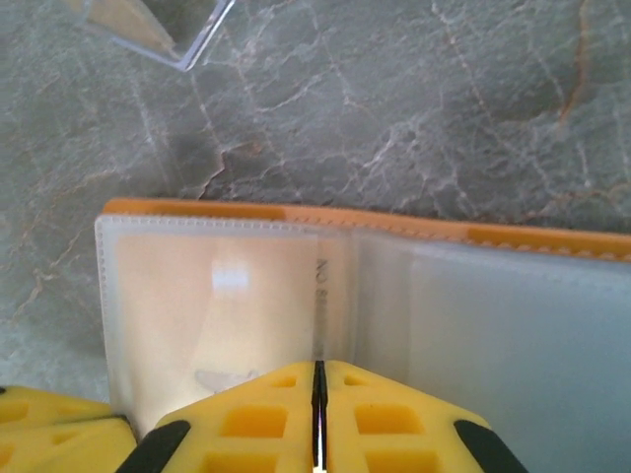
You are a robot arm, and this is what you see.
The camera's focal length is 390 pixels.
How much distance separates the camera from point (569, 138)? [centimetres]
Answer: Point (569, 138) sits about 6.8 centimetres away.
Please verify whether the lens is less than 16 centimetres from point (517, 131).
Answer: yep
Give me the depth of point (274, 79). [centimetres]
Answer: Somewhere near 8.9 centimetres.
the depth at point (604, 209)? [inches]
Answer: About 2.7 inches from the camera.
